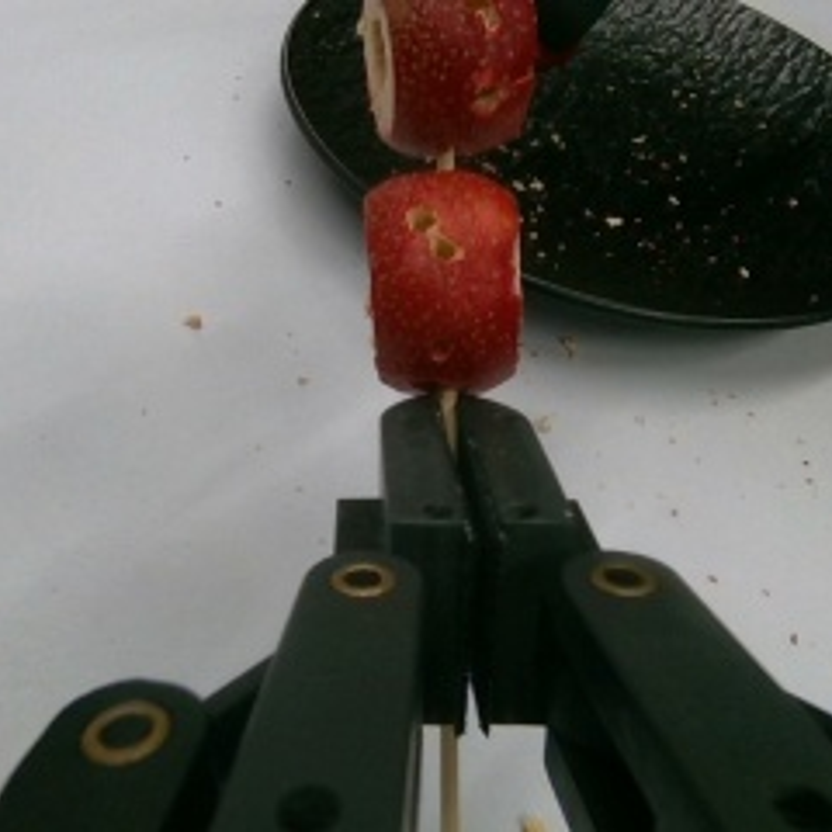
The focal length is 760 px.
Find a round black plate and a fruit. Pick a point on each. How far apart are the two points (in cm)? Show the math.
Round black plate: pixel (715, 171), depth ≈ 24.4 cm
Fruit: pixel (438, 213), depth ≈ 8.4 cm
Offset across the image ≈ 11.9 cm
Depth offset = 24.4 - 8.4 = 16.0 cm
Distance = √(offset across the image² + depth offset²) = √(11.9² + 16.0²) = 19.9 cm
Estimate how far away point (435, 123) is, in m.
0.089
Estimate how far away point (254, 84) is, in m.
0.258
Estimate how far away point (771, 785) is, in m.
0.048
